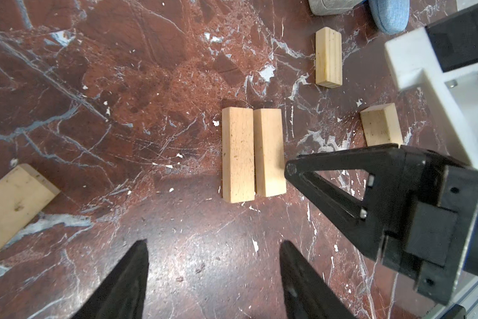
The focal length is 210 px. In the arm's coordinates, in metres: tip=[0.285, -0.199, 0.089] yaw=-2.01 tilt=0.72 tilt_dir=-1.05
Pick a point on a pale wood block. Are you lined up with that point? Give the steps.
Pale wood block: pixel (237, 191)
Where the gripper would land if it went straight down: (165, 212)
Error right in the picture: about 0.056 m
Error up in the picture: about 0.013 m
Picture right, in the arm's axes = (cos(yaw), sin(yaw)) = (cos(-2.01), sin(-2.01)) = (-0.425, -0.905)
Picture up, in the arm's axes = (-sin(yaw), cos(yaw)) = (0.905, -0.425)
Move = error right * picture right + error up * picture up = 0.056 * (-0.425, -0.905) + 0.013 * (0.905, -0.425) = (-0.012, -0.056) m
New position = tip + move = (0.285, -0.199) + (-0.012, -0.056) = (0.273, -0.255) m
Distance to move = sqrt((-0.012)^2 + (-0.056)^2) = 0.057 m
Lined up (within 0.02 m)? 0.057 >= 0.02, so no
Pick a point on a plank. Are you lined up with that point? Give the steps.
Plank: pixel (329, 58)
Where the gripper would land if it went straight down: (165, 212)
Error right in the picture: about 0.178 m
Error up in the picture: about 0.143 m
Picture right, in the arm's axes = (cos(yaw), sin(yaw)) = (cos(-2.01), sin(-2.01)) = (-0.425, -0.905)
Picture up, in the arm's axes = (-sin(yaw), cos(yaw)) = (0.905, -0.425)
Move = error right * picture right + error up * picture up = 0.178 * (-0.425, -0.905) + 0.143 * (0.905, -0.425) = (0.054, -0.222) m
New position = tip + move = (0.285, -0.199) + (0.054, -0.222) = (0.339, -0.421) m
Distance to move = sqrt(0.054^2 + (-0.222)^2) = 0.228 m
Lined up (within 0.02 m)? 0.228 >= 0.02, so no
